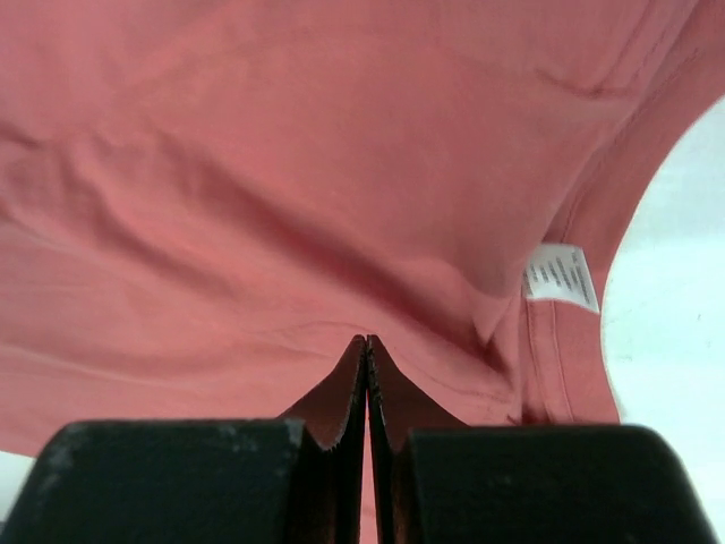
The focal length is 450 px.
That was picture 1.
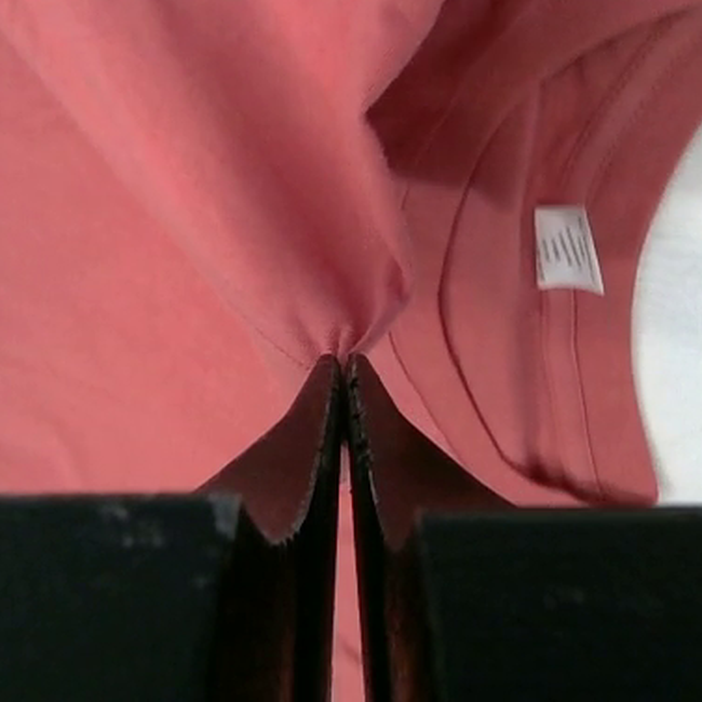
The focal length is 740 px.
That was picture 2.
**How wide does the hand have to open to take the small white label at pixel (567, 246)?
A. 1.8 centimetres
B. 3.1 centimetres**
A

